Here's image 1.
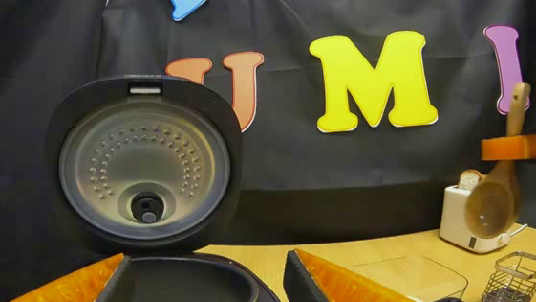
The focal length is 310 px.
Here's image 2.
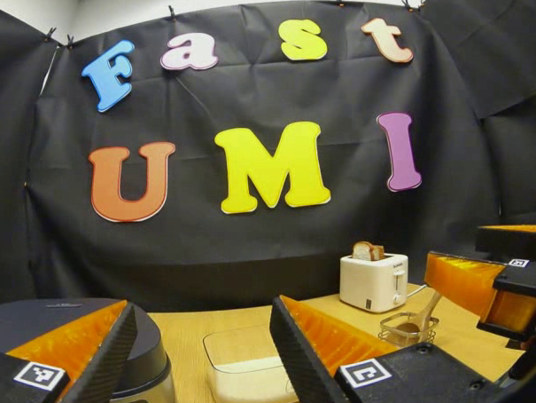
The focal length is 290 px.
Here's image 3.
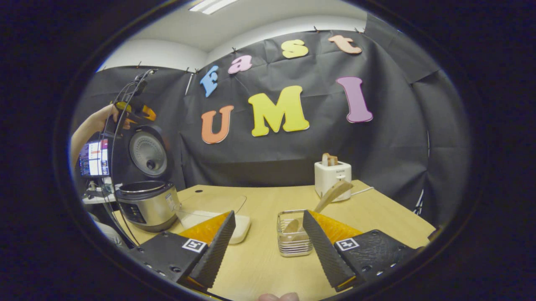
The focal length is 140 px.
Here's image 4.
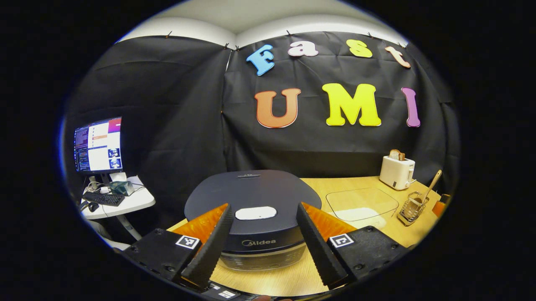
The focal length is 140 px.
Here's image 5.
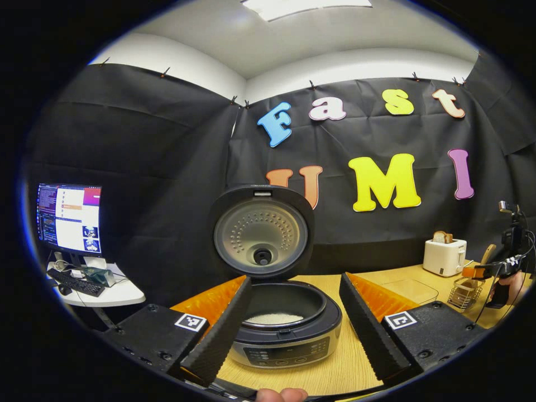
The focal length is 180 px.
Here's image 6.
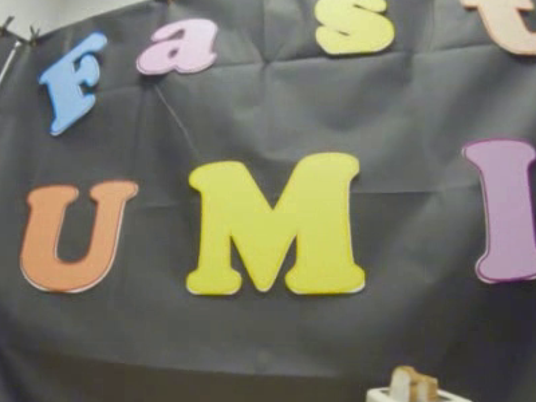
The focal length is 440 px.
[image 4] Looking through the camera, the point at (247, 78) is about 0.848 m away.
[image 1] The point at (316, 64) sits 0.777 m from the camera.
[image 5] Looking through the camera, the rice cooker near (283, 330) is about 0.179 m away.
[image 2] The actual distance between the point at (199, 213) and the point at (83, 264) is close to 0.438 m.
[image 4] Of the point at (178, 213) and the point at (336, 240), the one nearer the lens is the point at (336, 240).
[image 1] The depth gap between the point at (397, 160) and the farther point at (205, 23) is 0.145 m.
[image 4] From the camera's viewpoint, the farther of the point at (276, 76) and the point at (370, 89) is the point at (276, 76).
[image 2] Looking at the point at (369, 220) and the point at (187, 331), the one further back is the point at (369, 220).
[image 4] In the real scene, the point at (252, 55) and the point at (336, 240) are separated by 1.205 m, point to point.
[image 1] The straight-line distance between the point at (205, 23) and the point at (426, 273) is 0.962 m.
